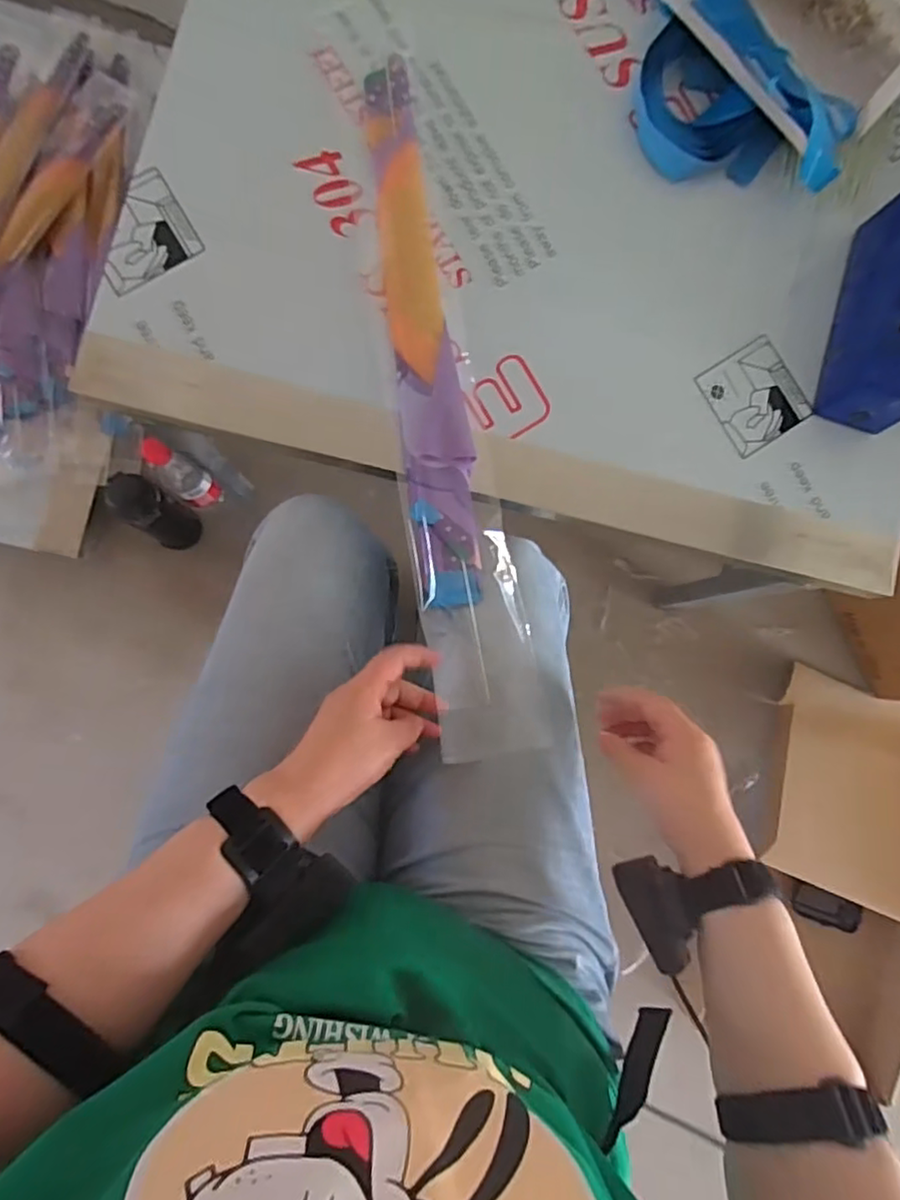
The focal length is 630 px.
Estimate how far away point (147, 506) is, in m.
0.871
